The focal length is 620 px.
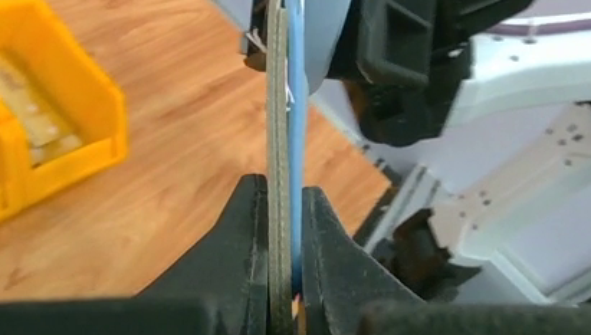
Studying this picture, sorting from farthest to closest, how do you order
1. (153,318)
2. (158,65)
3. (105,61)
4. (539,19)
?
1. (158,65)
2. (105,61)
3. (539,19)
4. (153,318)

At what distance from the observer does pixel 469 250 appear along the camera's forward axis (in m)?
0.608

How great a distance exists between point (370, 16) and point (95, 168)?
423 mm

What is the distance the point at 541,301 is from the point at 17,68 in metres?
0.803

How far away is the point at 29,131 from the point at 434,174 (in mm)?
632

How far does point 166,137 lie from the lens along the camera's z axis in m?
0.699

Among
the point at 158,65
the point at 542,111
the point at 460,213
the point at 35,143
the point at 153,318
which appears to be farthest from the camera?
the point at 542,111

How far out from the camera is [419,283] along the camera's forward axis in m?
0.638

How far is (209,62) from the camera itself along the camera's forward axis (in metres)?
0.825

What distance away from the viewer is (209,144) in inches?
28.81

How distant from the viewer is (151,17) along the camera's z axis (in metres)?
0.809

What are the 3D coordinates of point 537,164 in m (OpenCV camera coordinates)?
(0.216, -0.003, 0.557)

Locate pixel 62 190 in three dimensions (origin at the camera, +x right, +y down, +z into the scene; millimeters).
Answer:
(-217, 21, 579)

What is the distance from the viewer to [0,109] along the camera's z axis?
0.491 meters

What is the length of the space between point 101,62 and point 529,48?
485 mm

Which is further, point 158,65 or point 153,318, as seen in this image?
point 158,65

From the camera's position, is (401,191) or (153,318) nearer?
(153,318)

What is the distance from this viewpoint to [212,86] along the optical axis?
0.800 meters

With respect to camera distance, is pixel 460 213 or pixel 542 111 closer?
pixel 460 213

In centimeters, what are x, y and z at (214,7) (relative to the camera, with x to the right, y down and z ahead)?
(-12.1, -23.9, 91.0)

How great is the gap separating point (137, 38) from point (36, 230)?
31.3cm

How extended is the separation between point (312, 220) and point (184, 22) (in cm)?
77.6

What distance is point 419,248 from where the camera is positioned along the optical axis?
64.3 cm
